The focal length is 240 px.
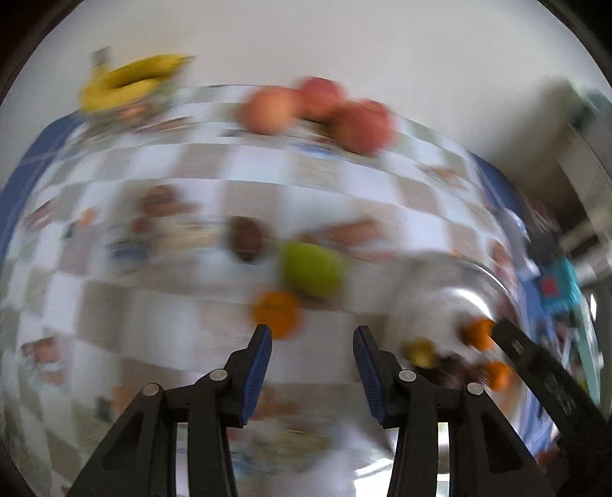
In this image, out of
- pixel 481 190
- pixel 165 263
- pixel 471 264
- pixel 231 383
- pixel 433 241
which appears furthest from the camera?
pixel 481 190

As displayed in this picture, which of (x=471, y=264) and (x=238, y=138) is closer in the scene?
(x=471, y=264)

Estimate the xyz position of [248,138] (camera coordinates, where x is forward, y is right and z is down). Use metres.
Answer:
(0.257, -0.078, -0.164)

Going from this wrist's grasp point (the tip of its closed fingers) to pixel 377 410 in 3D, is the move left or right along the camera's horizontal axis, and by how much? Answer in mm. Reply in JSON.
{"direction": "right", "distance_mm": 24}

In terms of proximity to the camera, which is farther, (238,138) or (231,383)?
(238,138)

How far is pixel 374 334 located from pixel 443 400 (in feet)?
0.448

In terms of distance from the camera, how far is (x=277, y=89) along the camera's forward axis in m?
0.225

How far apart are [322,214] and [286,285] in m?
0.081

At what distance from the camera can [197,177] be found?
0.220 metres

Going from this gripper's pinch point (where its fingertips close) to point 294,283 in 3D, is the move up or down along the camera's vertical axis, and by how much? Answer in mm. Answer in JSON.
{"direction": "up", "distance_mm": 23}

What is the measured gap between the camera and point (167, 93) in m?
0.241

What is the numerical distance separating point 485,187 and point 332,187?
1.152 ft

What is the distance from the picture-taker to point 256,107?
22.5cm

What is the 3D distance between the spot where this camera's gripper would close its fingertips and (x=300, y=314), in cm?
6.5

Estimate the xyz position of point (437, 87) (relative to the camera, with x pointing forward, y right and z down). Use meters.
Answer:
(0.290, 0.237, -0.336)

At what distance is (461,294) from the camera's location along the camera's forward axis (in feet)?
0.768

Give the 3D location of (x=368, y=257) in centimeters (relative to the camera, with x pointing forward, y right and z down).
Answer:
(22.6, 5.8, -1.1)

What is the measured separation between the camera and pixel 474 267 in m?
0.218

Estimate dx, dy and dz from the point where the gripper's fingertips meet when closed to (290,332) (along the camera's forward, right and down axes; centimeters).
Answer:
(3.9, -1.4, 1.2)

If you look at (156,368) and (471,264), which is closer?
(156,368)

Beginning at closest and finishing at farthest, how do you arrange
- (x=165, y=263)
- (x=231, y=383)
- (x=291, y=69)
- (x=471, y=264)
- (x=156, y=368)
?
(x=231, y=383) → (x=156, y=368) → (x=165, y=263) → (x=471, y=264) → (x=291, y=69)

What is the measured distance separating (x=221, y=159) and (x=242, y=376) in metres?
0.241

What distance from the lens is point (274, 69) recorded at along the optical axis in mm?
292

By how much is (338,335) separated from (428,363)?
0.088m

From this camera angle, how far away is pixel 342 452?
15.5cm

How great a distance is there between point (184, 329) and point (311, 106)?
1.023 feet

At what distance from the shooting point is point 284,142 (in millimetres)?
267
